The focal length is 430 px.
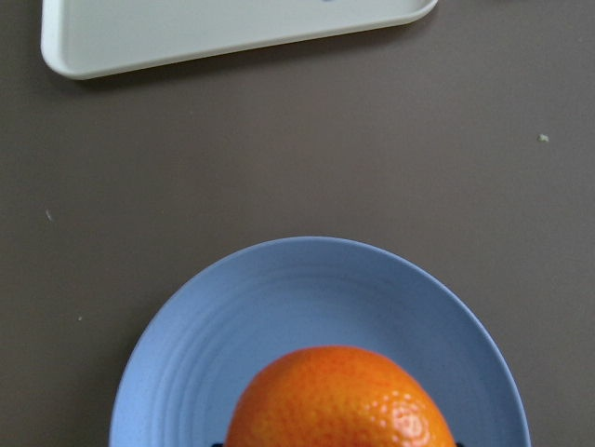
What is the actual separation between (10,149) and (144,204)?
121 mm

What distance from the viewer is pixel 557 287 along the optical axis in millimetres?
260

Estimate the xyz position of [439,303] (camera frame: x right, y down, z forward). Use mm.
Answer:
(79, 45, 241)

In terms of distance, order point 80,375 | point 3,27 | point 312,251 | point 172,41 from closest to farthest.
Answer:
point 312,251 < point 80,375 < point 172,41 < point 3,27

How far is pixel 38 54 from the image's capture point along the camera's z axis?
344mm

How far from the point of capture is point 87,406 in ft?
0.907

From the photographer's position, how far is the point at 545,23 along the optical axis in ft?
0.986

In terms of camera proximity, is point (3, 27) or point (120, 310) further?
point (3, 27)

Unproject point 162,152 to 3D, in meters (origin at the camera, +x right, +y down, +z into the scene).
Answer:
(-0.099, -0.051, 0.312)

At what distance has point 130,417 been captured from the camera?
0.246 m

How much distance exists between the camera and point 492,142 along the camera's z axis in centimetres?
28.5

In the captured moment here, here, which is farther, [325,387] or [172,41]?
[172,41]

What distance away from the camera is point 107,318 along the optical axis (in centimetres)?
28.8

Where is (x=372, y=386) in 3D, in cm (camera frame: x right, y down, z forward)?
(2.1, 4.8, 12.5)

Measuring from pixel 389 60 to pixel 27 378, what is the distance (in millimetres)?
330

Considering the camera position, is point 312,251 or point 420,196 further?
point 420,196

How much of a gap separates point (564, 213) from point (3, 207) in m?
0.388

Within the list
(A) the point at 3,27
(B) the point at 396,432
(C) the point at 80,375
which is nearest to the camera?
(B) the point at 396,432

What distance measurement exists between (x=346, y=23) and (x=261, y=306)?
212 mm

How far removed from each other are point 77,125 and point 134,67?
2.42 inches

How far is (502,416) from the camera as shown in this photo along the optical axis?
226 mm

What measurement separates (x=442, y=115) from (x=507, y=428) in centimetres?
19.4

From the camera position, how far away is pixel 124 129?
12.57 inches
